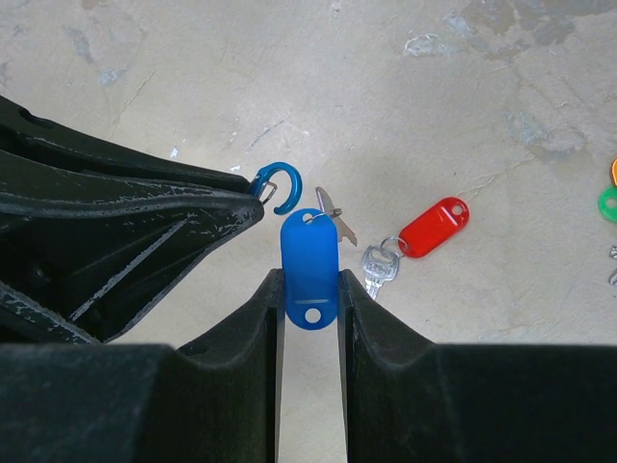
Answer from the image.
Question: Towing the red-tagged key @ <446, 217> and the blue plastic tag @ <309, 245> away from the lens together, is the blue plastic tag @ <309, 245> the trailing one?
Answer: yes

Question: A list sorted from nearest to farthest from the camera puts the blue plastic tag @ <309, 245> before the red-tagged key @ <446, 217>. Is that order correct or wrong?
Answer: correct

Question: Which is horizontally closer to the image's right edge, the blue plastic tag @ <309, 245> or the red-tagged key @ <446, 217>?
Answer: the red-tagged key

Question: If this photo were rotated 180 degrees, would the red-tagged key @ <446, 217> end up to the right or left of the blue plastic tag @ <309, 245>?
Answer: left

